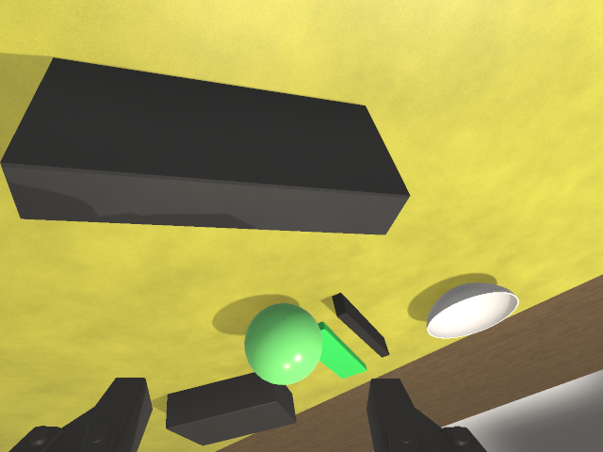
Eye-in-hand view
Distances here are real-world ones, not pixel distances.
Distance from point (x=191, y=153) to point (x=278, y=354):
185 mm
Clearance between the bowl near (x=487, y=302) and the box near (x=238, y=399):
166 mm
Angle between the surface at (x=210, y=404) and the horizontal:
90°
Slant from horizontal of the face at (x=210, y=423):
1°
